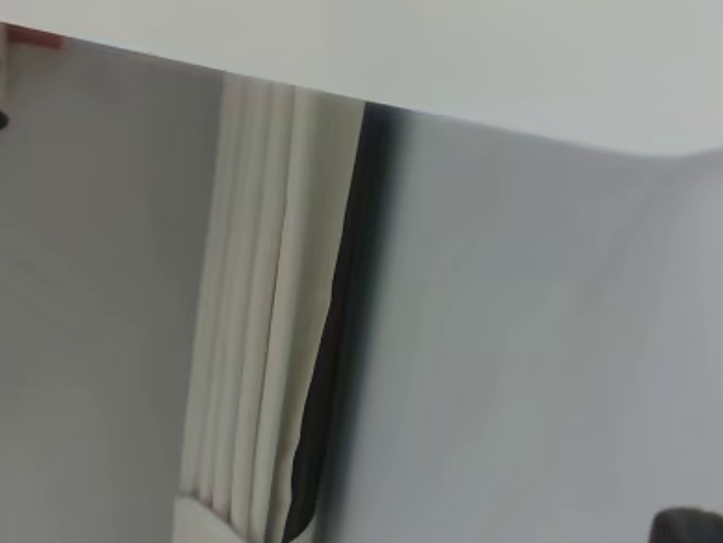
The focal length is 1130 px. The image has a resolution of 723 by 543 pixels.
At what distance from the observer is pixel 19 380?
4.528 feet

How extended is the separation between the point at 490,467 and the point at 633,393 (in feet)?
0.63

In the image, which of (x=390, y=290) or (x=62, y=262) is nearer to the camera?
(x=390, y=290)

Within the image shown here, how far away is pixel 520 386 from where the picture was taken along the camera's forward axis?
801mm

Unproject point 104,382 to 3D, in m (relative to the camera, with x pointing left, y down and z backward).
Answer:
(0.321, 0.139, -1.408)

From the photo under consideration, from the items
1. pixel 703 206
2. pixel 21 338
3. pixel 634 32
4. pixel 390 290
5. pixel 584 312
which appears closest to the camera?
pixel 634 32

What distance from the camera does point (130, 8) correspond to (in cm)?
51.7

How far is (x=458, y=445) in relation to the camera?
884 millimetres

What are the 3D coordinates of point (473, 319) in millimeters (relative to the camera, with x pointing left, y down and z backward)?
(-88, 38, -893)

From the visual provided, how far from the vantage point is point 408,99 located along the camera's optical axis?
0.59m

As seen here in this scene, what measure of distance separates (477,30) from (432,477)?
520 millimetres

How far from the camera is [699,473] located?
0.59 metres

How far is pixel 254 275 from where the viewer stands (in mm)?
1157

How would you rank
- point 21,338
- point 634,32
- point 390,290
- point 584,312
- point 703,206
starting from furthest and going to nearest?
point 21,338, point 390,290, point 584,312, point 703,206, point 634,32

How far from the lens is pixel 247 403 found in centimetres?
115.9

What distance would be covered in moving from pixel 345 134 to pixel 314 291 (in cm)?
16.0

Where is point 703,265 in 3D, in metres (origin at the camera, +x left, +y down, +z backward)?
(-0.184, -0.003, -0.618)

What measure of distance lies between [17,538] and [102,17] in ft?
3.24

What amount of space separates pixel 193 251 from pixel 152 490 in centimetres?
30.8

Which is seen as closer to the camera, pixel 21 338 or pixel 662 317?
pixel 662 317

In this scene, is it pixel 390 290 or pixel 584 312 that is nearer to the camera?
pixel 584 312

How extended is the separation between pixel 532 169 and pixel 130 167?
0.73 metres

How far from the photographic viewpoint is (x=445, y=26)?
0.48m
